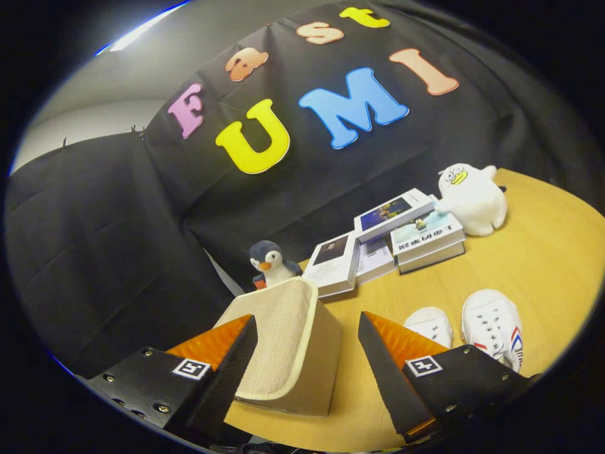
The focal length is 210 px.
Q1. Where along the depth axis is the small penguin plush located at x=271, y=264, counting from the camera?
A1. ~0.600m

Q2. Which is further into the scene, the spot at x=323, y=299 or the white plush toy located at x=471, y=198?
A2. the spot at x=323, y=299

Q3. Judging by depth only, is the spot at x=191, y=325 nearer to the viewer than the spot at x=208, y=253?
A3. yes

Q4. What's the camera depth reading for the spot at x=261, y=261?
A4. ~0.594m

